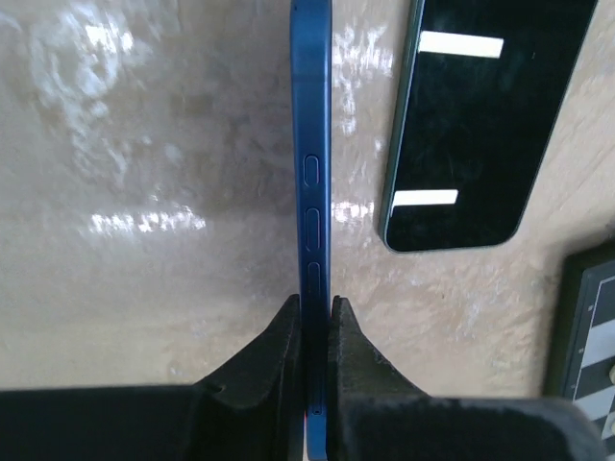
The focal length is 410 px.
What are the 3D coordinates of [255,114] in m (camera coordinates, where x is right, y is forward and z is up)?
(-0.018, 0.149, 0.041)

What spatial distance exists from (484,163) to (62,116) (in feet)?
0.514

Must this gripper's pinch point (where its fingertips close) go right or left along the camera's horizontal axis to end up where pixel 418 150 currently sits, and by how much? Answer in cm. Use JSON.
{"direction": "right", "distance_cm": 4.0}

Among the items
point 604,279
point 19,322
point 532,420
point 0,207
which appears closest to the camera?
point 532,420

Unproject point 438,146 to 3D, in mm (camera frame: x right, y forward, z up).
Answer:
(53, 162, 34)

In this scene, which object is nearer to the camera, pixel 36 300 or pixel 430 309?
pixel 36 300

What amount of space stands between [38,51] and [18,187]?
0.046 meters

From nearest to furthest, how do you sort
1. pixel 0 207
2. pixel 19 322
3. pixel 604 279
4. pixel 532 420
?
pixel 532 420
pixel 0 207
pixel 19 322
pixel 604 279

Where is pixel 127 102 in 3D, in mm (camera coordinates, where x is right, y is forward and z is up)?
(-58, 139, 42)

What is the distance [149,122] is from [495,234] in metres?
0.155

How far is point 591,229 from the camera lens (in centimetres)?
21.4

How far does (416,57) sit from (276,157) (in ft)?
0.205

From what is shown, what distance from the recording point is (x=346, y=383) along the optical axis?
2.85 inches

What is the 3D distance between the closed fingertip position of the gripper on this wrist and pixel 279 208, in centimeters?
4.3

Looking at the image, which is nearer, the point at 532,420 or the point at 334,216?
the point at 532,420

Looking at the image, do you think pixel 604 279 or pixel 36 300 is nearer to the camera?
pixel 36 300

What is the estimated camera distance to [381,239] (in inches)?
7.22

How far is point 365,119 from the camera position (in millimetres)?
158

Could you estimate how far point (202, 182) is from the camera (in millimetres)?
158

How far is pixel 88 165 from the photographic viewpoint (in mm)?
147

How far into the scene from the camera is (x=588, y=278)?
20.2 cm

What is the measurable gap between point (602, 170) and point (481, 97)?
9.3cm

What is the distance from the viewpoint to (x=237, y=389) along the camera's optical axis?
70 mm

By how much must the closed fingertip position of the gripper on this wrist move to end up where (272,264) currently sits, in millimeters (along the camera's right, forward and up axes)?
(-19, 34, 11)

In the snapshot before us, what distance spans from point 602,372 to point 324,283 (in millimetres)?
254

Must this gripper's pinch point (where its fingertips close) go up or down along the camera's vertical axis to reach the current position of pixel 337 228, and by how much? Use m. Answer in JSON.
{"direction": "up", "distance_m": 0.027}

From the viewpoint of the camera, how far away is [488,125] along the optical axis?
0.529 ft
